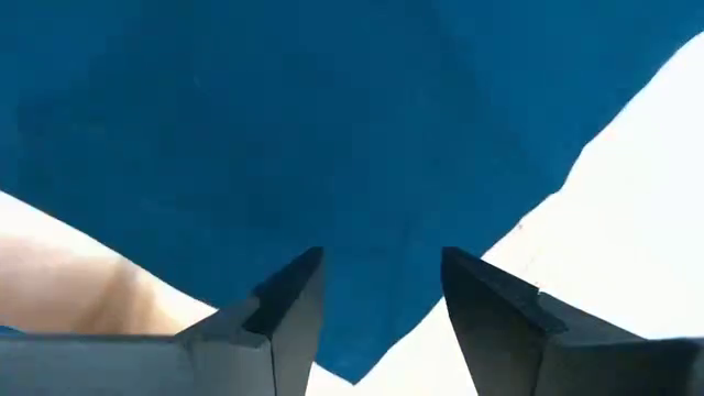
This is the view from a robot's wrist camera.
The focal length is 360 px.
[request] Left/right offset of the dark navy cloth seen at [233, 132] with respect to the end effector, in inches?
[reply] Probably 1.9 in to the left.
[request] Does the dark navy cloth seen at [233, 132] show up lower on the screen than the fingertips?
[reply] No.
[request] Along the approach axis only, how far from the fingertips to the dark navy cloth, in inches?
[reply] Something like 0.5 in.
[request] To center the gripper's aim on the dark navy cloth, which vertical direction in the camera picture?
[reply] Shift up, then it points at the dark navy cloth.
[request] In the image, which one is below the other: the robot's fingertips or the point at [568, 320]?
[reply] The point at [568, 320] appears below the robot's fingertips in the image.
